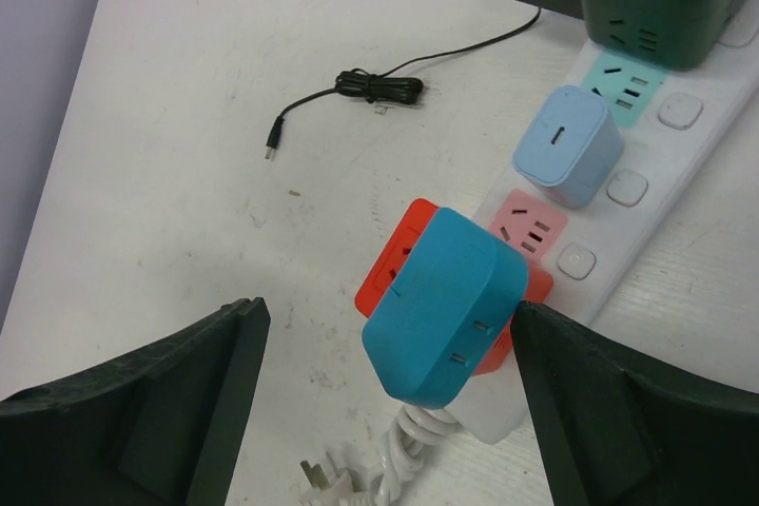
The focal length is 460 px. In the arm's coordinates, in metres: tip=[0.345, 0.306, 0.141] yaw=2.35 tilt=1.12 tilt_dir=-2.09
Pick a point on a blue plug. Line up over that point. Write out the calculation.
Blue plug: at (454, 294)
Spot straight below the gripper: (405, 309)
Offset right in the picture ≈ 0.020 m
Offset up in the picture ≈ 0.004 m
Picture right, in the arm's axes = (cos(yaw), sin(yaw)) = (cos(2.35), sin(2.35)) = (-0.703, 0.711)
Picture up, in the arm's axes = (-sin(yaw), cos(yaw)) = (-0.711, -0.703)
Move = offset right * picture right + offset up * picture up = 0.020 * (-0.703, 0.711) + 0.004 * (-0.711, -0.703) = (-0.017, 0.011) m
New position = tip + move = (0.345, 0.306) + (-0.017, 0.011) = (0.328, 0.317) m
Length of the move = sqrt((-0.017)^2 + 0.011^2) = 0.02025 m
Lined up before the move (within 0.02 m)? 0.02025 >= 0.02, so no
